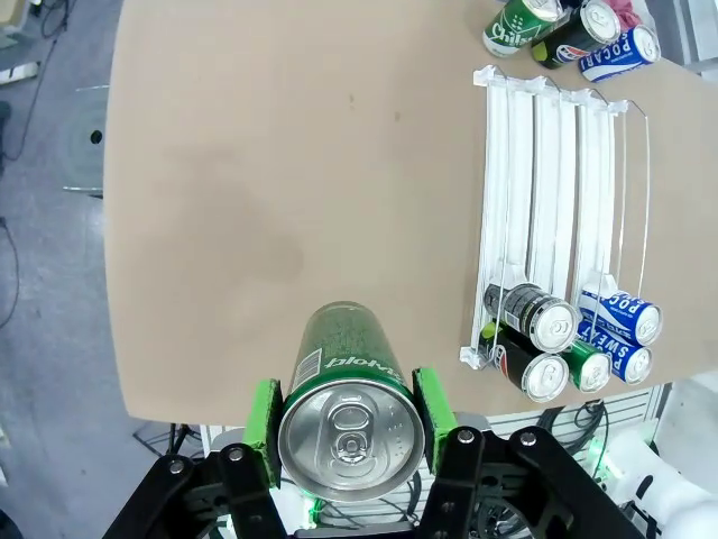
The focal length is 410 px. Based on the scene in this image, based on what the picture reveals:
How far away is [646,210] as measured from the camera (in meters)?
0.527

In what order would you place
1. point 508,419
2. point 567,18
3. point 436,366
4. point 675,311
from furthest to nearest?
point 508,419 → point 675,311 → point 436,366 → point 567,18

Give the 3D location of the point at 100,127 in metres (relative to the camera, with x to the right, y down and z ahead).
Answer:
(-0.612, -0.350, 0.793)

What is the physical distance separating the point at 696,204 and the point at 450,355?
0.539 meters

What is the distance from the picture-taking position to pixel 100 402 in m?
1.359

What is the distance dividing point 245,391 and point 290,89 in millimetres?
385

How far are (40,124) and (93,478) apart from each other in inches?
60.73

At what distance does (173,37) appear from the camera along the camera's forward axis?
16.30 inches

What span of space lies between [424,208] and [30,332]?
166.6 cm

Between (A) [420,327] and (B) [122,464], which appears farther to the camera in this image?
(B) [122,464]

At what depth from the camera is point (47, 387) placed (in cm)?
132.4

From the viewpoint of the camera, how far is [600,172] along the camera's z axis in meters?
0.500

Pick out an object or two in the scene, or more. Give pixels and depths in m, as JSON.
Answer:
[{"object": "green can", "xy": [348, 404], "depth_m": 0.121}]

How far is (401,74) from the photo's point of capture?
17.92 inches

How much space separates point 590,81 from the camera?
0.477m

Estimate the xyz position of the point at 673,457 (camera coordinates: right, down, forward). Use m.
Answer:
(1.687, 0.977, 1.513)

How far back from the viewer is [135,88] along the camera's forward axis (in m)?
0.420

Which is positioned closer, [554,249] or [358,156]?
[358,156]
